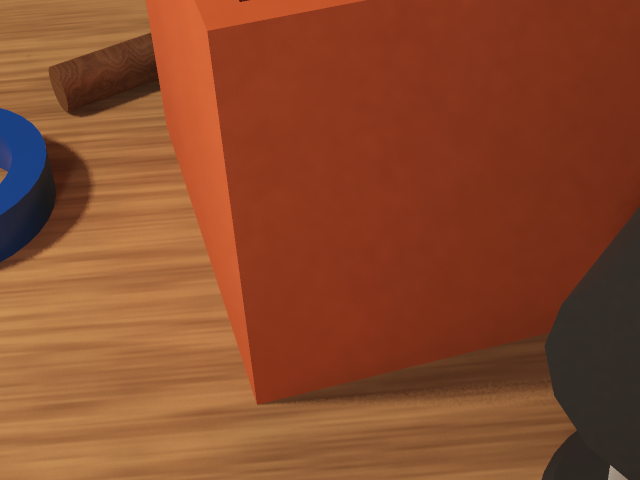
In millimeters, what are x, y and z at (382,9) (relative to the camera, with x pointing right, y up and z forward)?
(20, 73, 390)

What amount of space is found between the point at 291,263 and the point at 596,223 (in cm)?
12.1

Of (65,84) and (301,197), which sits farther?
(65,84)

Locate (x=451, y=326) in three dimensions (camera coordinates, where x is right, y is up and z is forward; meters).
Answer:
(0.052, -0.034, 0.491)

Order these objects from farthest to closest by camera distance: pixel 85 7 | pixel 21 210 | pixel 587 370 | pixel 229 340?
pixel 85 7
pixel 21 210
pixel 229 340
pixel 587 370

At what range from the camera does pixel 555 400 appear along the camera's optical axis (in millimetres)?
481

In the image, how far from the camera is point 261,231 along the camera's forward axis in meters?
0.433

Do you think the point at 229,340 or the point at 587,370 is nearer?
the point at 587,370

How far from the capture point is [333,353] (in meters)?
0.482

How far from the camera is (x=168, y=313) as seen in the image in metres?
0.531

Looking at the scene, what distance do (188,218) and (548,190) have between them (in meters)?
0.189

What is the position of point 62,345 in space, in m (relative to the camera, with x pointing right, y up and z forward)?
(-0.108, -0.044, 0.520)

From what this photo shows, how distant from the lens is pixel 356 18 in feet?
1.278

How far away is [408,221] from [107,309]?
0.155m

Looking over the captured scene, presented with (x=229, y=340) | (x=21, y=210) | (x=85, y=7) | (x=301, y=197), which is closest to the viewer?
(x=301, y=197)

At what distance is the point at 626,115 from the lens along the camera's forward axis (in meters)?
0.446

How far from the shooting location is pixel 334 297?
463 mm

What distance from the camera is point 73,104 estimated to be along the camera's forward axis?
64.0cm

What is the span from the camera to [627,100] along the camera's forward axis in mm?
442

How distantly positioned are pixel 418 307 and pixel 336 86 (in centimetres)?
11.2

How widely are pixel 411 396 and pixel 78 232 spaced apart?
0.605 feet

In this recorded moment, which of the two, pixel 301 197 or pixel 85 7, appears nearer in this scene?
pixel 301 197
